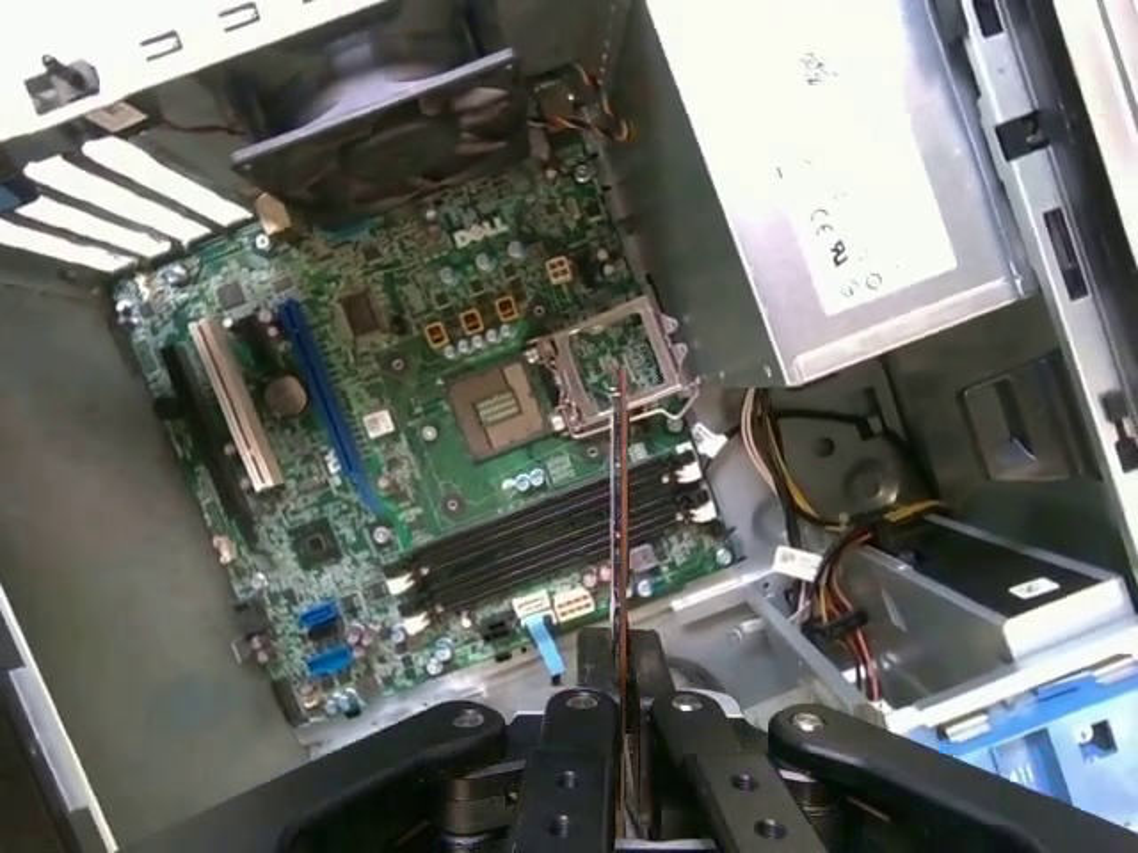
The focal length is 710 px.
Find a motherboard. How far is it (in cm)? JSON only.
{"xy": [381, 390], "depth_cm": 35.1}
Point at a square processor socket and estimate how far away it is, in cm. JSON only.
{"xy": [495, 404], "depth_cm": 35.2}
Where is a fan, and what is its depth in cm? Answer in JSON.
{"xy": [384, 116], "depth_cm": 21.5}
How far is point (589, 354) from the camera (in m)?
0.35
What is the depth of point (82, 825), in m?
0.20
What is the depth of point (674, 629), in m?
0.38
